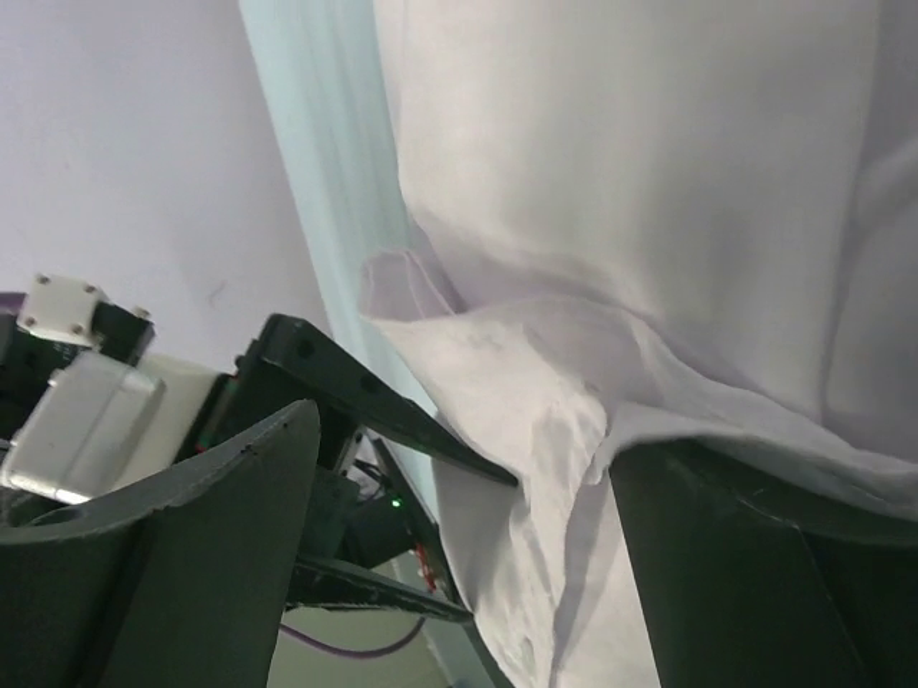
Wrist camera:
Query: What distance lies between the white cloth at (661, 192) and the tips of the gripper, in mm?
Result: around 75 millimetres
